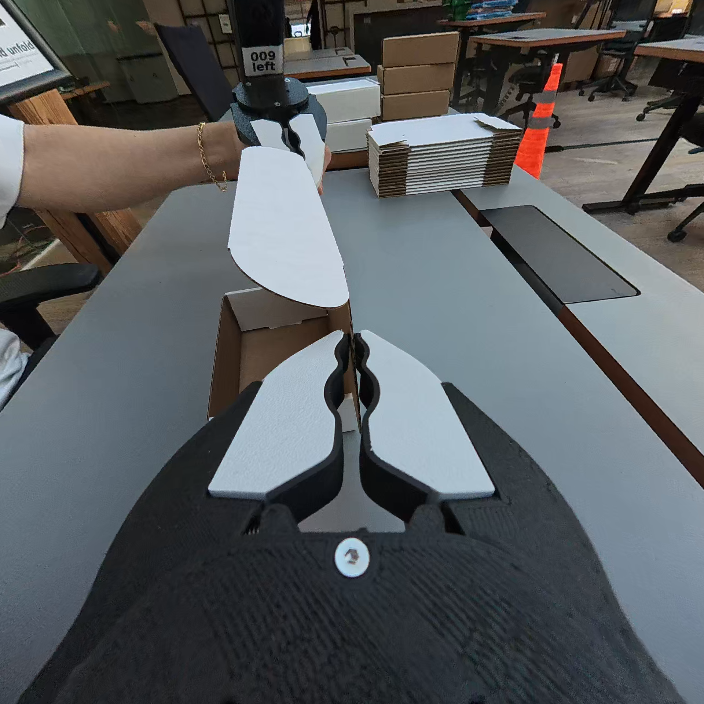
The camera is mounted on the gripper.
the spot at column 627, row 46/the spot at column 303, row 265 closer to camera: The spot at column 303, row 265
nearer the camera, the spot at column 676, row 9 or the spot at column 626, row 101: The spot at column 676, row 9
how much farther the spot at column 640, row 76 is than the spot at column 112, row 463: 4.01 m
